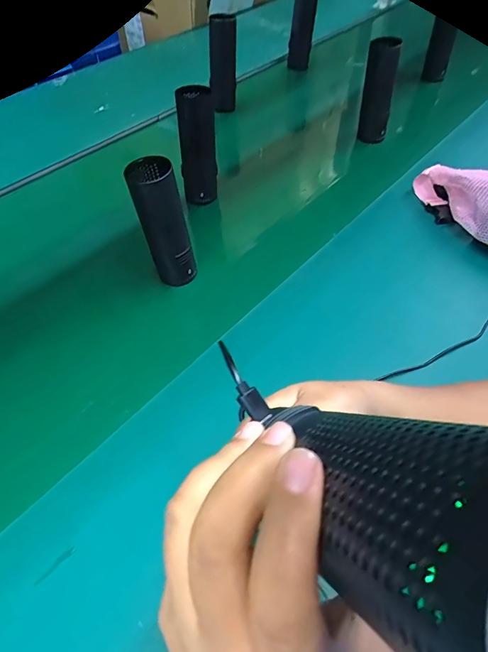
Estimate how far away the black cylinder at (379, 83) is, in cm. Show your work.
Edge pixels: (387, 36), (370, 143)
Physical span ~ 20.1 cm
Span in the image = sqrt((387 - 370)**2 + (143 - 36)**2) = 108 px
Focal length ~ 400 px
Distance = focal length * physical span / span in the image = 400 * 20.1 / 108 = 74.4 cm
